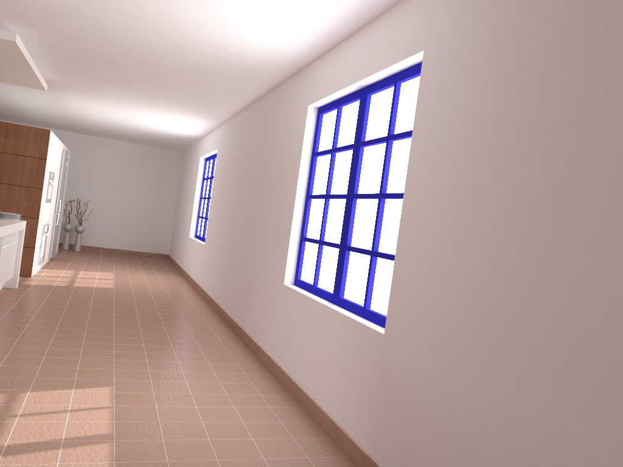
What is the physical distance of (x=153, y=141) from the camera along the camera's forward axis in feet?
37.1

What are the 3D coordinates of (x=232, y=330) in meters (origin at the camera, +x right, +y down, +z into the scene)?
(-0.83, 1.02, 5.66)

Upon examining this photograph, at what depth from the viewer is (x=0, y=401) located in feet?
9.79

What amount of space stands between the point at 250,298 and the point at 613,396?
13.1 feet

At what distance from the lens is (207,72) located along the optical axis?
506 cm

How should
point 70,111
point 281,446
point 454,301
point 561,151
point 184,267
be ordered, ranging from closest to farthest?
point 561,151
point 454,301
point 281,446
point 70,111
point 184,267

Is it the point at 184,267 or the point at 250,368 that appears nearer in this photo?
the point at 250,368

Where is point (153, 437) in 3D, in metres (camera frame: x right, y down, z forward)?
(-0.82, 1.06, 2.79)

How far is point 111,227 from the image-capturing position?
1199cm

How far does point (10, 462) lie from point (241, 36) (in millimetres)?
3016

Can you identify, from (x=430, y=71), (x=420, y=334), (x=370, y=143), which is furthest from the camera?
(x=370, y=143)

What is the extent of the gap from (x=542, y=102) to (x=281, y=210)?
9.60 ft

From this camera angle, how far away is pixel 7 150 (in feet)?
23.2

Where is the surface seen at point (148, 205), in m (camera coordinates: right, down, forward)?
(-3.70, -0.63, 12.23)

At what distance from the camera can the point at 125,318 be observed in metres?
5.53

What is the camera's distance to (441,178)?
7.88 feet

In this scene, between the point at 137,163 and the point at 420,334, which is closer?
the point at 420,334

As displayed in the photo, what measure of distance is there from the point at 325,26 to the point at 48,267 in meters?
6.68

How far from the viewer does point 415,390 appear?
2.38 meters

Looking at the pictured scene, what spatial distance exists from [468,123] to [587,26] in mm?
612

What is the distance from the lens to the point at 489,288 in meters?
2.01

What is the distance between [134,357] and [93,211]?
8515 millimetres

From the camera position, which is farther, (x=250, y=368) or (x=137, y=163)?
(x=137, y=163)
